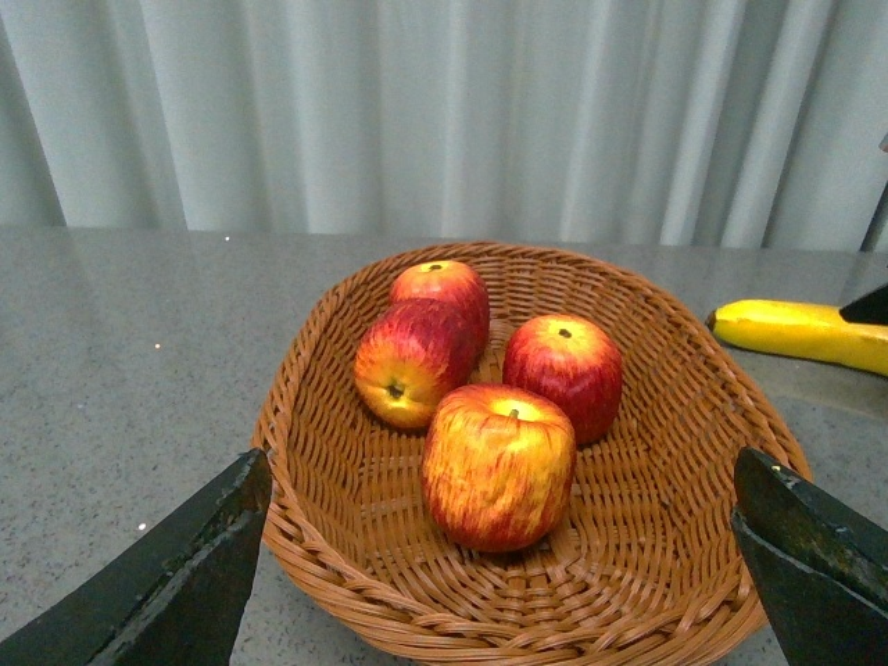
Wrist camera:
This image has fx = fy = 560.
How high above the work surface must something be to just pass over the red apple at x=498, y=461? approximately 8.2 centimetres
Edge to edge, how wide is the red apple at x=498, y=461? approximately 6.4 centimetres
